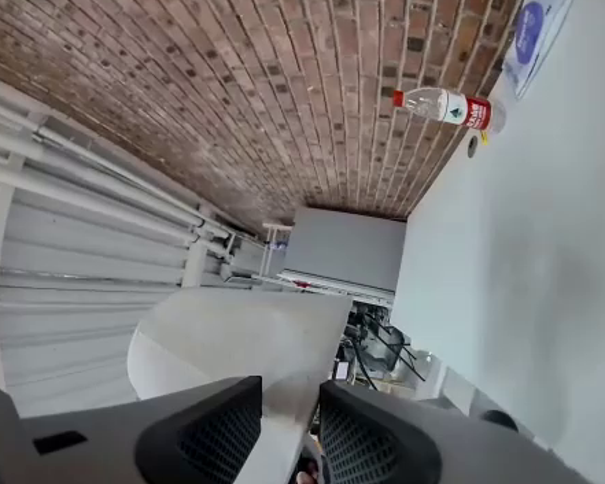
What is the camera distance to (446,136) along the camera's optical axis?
665 millimetres

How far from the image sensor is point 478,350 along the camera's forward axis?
28.4 centimetres

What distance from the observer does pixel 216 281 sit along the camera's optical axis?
276.5 cm

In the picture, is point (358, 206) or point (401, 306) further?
point (358, 206)

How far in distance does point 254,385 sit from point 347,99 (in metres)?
0.816

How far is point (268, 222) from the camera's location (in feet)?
7.860

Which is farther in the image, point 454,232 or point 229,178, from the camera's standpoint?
point 229,178

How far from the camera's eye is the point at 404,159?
87.3 cm

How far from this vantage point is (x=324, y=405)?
0.284 feet

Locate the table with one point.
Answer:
(564, 228)

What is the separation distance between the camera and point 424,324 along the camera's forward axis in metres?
0.570

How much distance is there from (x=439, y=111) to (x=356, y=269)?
1.104 meters

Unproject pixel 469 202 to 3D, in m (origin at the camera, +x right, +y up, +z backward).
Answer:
(0.413, 0.112, -0.444)

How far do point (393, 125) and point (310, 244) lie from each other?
0.928 meters

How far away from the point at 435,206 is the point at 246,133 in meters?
0.864

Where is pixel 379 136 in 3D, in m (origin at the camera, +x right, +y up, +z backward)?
(0.305, 0.428, -0.786)

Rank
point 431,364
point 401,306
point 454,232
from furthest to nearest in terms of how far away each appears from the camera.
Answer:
point 431,364 > point 401,306 > point 454,232

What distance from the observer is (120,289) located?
1414 millimetres
